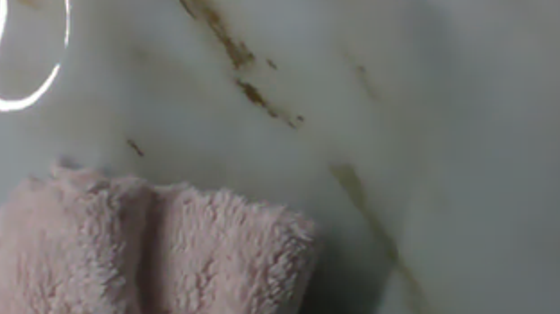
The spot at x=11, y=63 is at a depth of 239 mm.
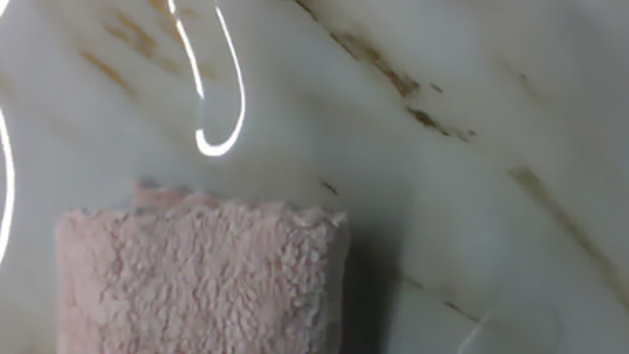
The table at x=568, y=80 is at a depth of 289 mm.
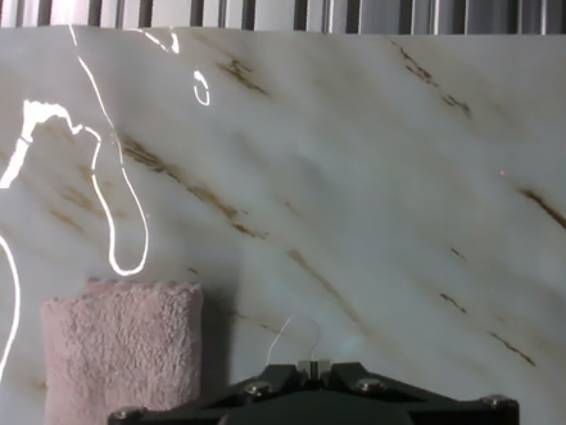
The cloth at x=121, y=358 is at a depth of 379 mm.
